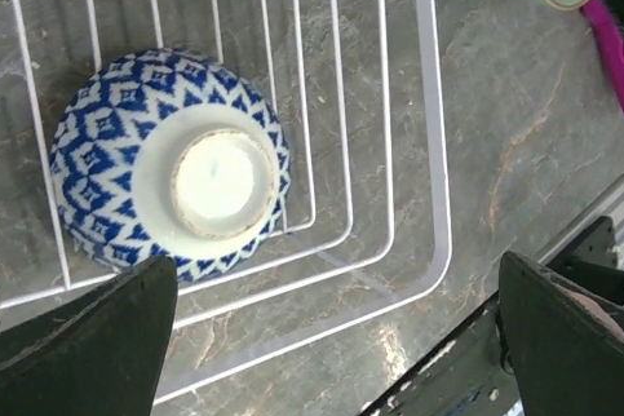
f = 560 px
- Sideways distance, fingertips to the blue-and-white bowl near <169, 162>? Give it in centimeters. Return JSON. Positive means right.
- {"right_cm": -6.8}
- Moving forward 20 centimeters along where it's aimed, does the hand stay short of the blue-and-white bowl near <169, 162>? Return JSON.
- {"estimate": false}
